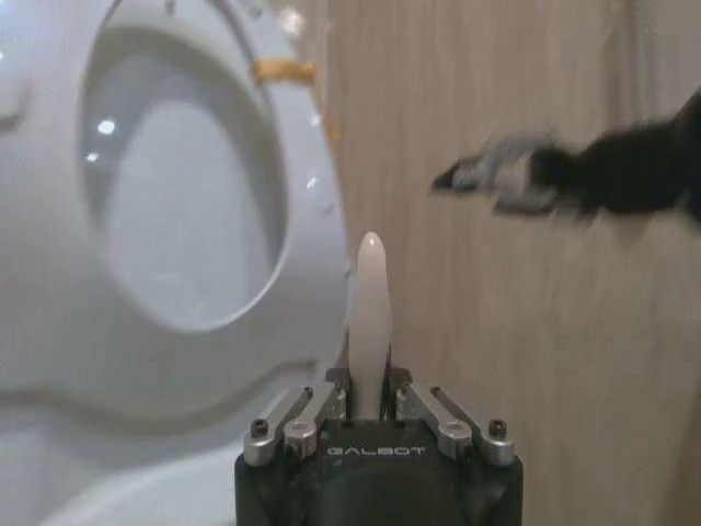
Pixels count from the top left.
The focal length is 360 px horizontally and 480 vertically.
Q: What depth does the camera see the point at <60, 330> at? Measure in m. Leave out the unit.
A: 0.282
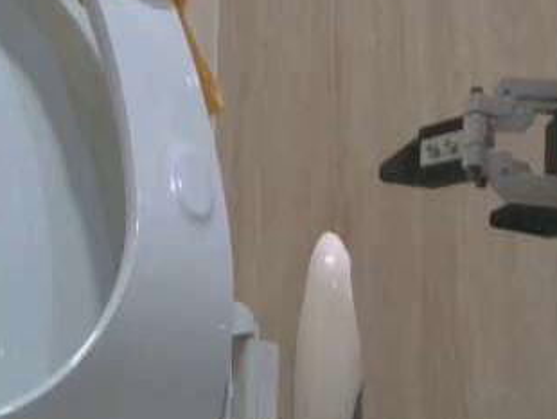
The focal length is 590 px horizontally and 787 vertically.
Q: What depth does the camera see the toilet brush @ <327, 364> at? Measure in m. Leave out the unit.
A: 0.170
